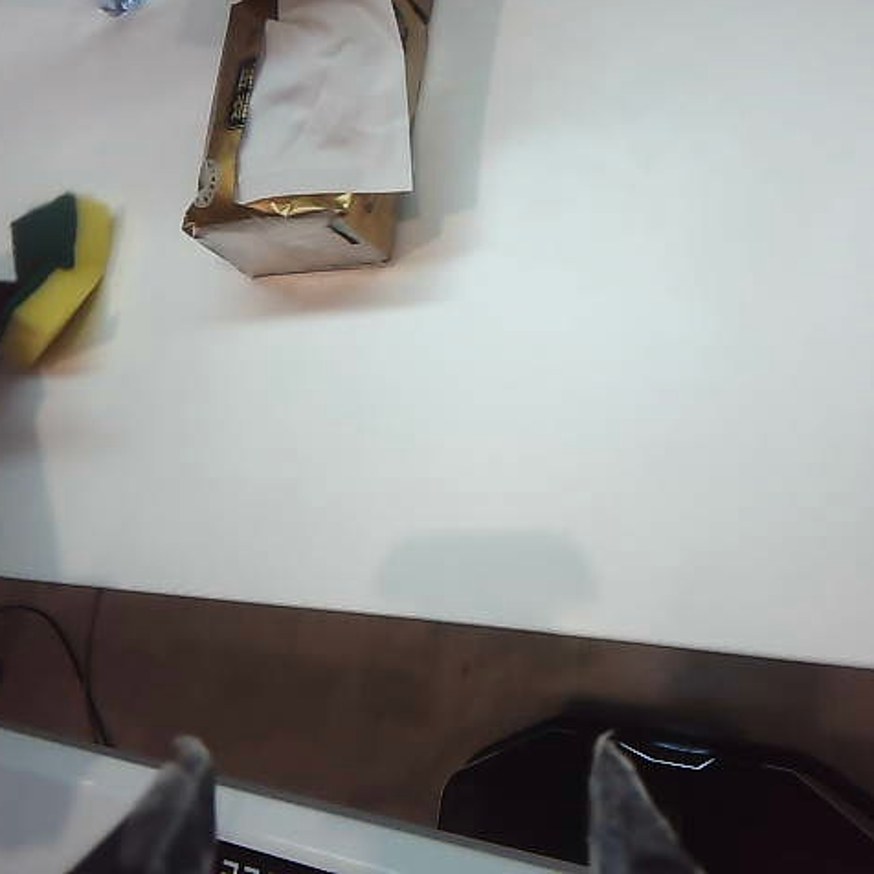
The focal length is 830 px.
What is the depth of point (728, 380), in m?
0.33
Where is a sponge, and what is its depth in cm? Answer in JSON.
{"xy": [59, 239], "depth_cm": 54.3}
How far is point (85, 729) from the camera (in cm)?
151.4
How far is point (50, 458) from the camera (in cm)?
52.4
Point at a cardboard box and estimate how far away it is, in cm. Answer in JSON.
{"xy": [292, 232], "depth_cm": 41.0}
